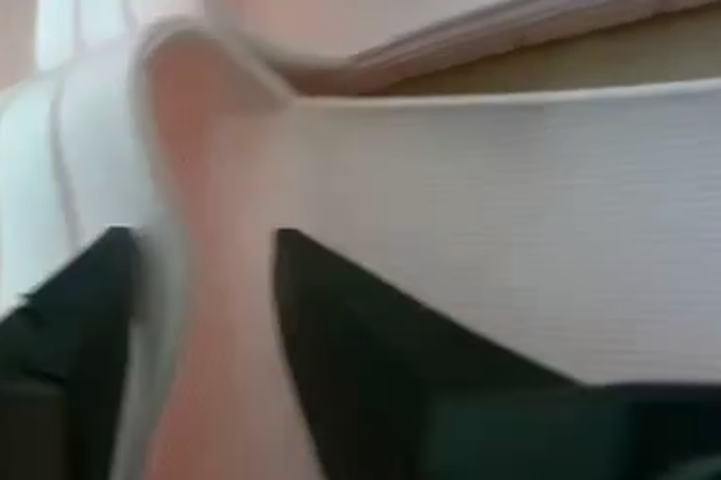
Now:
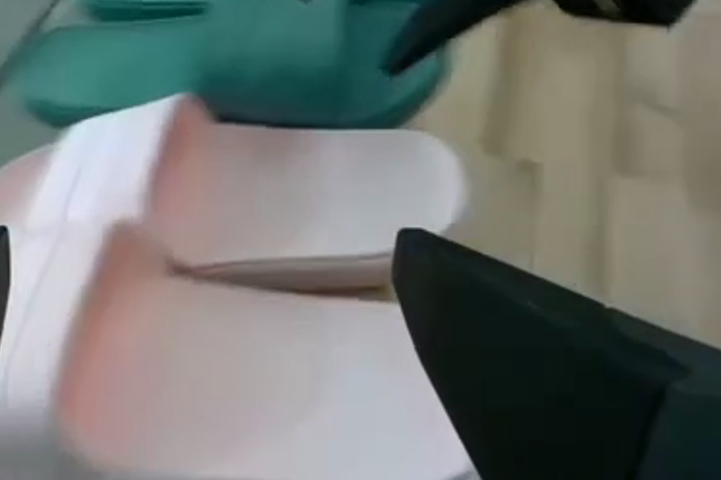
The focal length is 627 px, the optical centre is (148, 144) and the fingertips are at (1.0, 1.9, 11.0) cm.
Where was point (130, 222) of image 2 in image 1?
[185, 20]
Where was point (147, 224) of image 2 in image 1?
[209, 16]
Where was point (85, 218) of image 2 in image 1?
[116, 38]
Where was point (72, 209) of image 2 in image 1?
[87, 19]
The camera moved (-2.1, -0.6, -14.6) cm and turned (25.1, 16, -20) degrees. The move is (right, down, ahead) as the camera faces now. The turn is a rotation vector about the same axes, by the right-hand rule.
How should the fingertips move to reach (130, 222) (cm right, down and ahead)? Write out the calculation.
Match in image 1: (185, 20)
Lens distortion: small
Corrected for the turn = (185, 20) rotated by (-25.1, -16, 20) degrees = (0, 285)
Disparity in x = 0 - 130 = -130 px
Pixels from centre = 0 - 148 = -148 px
Depth = (focal length * move right - pixels from centre * move ahead) / disparity = (627 * (-2.1) - (-148) * (-14.6)) / (-130) = (-1316.7 - 2160.8) / (-130) = -3477.5 / (-130) = 26.8 cm
Right of the camera = (x - centre x) * depth / focal length = (130 - 148) * 26.8 / 627 = -0.8 cm
Down from the camera = (y - centre y) * depth / focal length = (222 - 144) * 26.8 / 627 = 3.3 cm
From the fingertips = (right, down, depth) - fingertips = (-0.8, 3.3, 26.8) - (1.0, 1.9, 11.0) = (-1.8, 1.4, 15.8) cm
Between the fingers? no
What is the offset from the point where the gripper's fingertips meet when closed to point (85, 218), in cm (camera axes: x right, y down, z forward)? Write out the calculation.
Match in image 1: (116, 38)
Lens distortion: small
Corrected for the turn = (116, 38) rotated by (-25.1, -16, 20) degrees = (-77, 278)
Disparity in x = -77 - 85 = -162 px
Pixels from centre = -77 - 148 = -225 px
Depth = (focal length * move right - pixels from centre * move ahead) / disparity = (627 * (-2.1) - (-225) * (-14.6)) / (-162) = (-1316.7 - 3285) / (-162) = -4601.7 / (-162) = 28.4 cm
Right of the camera = (x - centre x) * depth / focal length = (85 - 148) * 28.4 / 627 = -2.9 cm
Down from the camera = (y - centre y) * depth / focal length = (218 - 144) * 28.4 / 627 = 3.4 cm
From the fingertips = (right, down, depth) - fingertips = (-2.9, 3.4, 28.4) - (1.0, 1.9, 11.0) = (-3.9, 1.5, 17.4) cm
Between the fingers? no
